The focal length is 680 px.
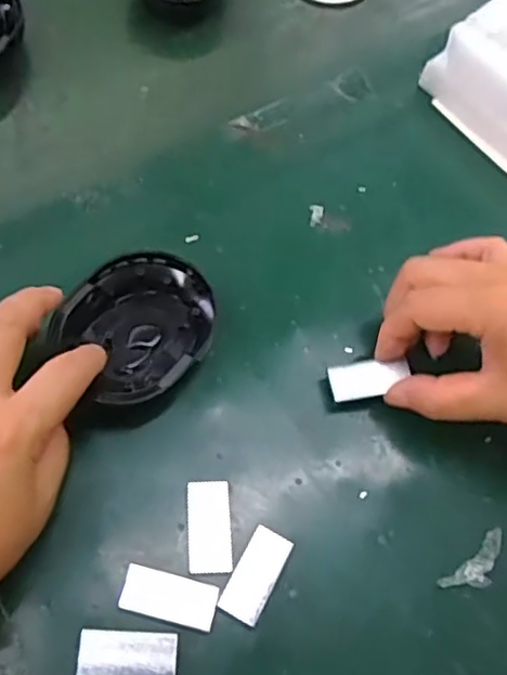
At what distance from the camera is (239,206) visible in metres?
0.415

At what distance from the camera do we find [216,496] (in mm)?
325

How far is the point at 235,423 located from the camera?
1.149ft

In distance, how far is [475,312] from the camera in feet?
1.061

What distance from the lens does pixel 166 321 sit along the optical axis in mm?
370

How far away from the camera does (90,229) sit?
0.390 metres

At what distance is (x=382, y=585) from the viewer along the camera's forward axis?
0.317 m

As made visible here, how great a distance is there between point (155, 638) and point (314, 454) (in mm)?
118

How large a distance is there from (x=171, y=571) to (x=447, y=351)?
0.598 feet

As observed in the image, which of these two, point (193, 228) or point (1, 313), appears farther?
point (193, 228)

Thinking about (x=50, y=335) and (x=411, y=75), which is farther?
(x=411, y=75)

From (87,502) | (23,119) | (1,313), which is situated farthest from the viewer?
(23,119)

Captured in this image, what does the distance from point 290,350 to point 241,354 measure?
0.093 ft

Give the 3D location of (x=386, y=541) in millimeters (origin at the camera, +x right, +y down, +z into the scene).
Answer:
(64, 98, 329)

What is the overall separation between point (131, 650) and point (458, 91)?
392 mm

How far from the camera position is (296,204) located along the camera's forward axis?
422mm

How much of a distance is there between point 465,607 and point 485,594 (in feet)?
0.042

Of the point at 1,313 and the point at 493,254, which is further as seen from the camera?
the point at 493,254

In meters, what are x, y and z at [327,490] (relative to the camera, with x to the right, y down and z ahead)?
(0.036, 0.076, 0.338)

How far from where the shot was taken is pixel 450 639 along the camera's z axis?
313 mm

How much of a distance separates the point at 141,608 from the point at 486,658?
6.30 inches

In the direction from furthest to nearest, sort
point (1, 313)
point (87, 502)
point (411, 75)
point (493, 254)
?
point (411, 75), point (493, 254), point (87, 502), point (1, 313)

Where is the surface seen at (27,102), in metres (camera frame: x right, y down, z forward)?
(-0.150, -0.155, 0.446)
